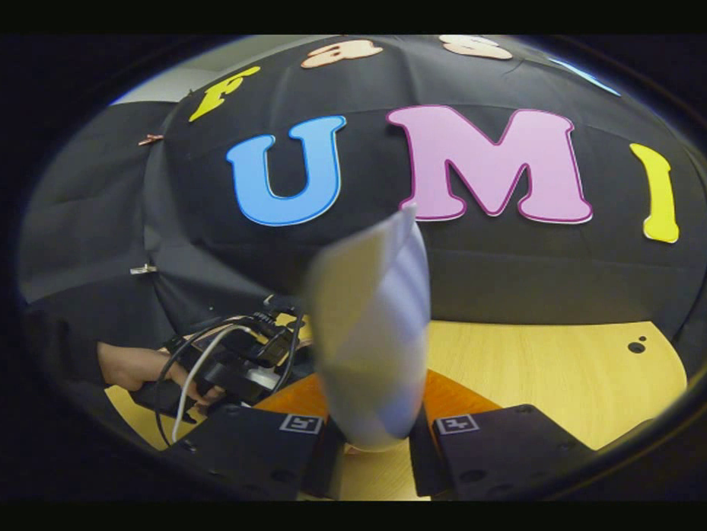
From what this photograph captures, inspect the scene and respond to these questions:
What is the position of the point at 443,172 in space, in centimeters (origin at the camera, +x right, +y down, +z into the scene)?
(15.8, -19.2, 38.7)

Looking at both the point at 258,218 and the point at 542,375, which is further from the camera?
the point at 258,218

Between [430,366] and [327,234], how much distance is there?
0.382 meters

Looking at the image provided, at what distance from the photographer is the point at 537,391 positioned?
0.259 metres

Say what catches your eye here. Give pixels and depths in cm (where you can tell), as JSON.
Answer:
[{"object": "wooden table", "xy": [555, 375], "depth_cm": 27.4}, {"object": "white tube", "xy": [374, 328]}]

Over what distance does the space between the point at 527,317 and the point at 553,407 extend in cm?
26.3

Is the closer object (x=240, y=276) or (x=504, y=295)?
(x=504, y=295)

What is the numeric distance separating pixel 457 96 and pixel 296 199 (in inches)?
16.73

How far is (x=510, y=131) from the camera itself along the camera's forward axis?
305 millimetres

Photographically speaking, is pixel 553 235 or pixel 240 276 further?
pixel 240 276

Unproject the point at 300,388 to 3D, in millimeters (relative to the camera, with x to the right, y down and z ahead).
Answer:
(-28, 68, 105)

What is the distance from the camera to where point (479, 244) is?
0.410 m

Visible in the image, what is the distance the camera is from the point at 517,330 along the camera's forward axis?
0.444 m

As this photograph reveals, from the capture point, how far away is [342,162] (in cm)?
45.9

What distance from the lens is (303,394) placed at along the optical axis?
0.099 meters

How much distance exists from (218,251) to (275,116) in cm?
44.0

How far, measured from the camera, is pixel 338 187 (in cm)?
47.9

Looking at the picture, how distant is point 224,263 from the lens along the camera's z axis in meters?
0.673
